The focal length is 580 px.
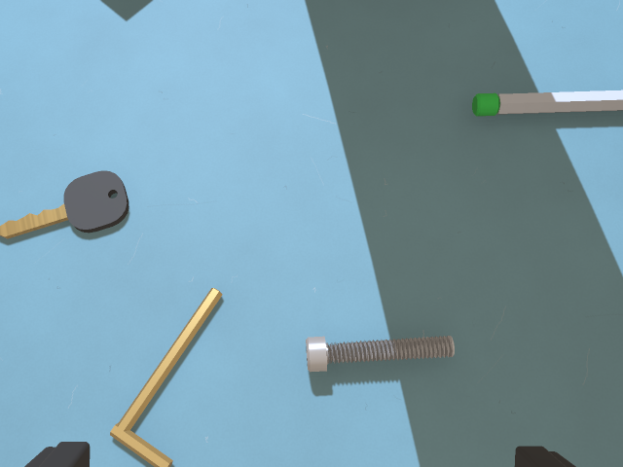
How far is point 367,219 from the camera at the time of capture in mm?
236

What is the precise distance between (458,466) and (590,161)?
13.8 centimetres

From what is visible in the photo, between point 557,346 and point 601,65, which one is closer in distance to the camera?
point 557,346

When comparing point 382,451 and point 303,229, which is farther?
point 303,229

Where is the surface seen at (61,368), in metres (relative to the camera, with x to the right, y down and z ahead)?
(-0.094, 0.051, 0.212)

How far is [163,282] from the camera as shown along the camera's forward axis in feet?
0.738

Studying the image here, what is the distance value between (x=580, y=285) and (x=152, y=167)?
0.180 m

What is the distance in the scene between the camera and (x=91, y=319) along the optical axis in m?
0.219

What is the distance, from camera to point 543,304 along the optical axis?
225 millimetres

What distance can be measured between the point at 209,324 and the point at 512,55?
0.181 metres

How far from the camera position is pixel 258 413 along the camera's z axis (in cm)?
20.8

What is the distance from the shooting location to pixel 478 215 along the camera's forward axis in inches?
9.37

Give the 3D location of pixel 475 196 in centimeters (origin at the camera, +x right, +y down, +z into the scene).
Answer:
(6.8, -1.6, 24.1)

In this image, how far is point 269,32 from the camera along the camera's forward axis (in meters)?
0.270

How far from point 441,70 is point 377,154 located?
5.3 cm

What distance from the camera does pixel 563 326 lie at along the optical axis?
22.2cm
